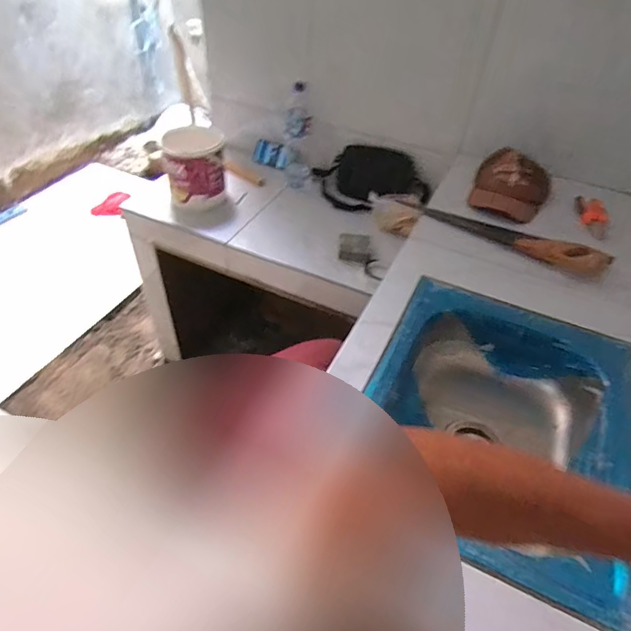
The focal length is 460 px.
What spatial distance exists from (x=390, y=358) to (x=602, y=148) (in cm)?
96.6

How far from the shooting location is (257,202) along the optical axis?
152.8 cm

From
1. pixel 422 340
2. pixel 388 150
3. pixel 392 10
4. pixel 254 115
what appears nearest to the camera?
pixel 422 340

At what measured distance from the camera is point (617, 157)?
1233 mm

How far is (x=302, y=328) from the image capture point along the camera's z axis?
6.688 ft

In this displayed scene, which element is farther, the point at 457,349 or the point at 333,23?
the point at 333,23

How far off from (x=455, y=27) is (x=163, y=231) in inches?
40.77

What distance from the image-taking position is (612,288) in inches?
38.21

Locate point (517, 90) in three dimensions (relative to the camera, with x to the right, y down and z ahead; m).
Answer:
(0.571, -0.636, 1.299)

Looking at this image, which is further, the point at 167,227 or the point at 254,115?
the point at 254,115

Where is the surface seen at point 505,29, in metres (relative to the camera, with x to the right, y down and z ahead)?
(0.509, -0.769, 1.234)

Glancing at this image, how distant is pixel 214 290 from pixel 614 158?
134.4cm

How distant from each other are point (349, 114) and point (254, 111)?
376 mm

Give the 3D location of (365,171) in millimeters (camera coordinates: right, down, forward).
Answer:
(168, -491, 1563)

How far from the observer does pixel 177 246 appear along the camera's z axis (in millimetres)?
1502

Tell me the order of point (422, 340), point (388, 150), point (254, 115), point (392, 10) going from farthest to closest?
point (254, 115)
point (388, 150)
point (392, 10)
point (422, 340)

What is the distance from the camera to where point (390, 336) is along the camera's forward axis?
80.6 cm

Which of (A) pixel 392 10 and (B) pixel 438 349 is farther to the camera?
(A) pixel 392 10

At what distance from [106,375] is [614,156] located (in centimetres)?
195.2

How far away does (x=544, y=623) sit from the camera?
0.504 m

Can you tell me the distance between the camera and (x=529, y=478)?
31.9 cm

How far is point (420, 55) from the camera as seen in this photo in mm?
1355

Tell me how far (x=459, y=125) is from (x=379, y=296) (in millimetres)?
805
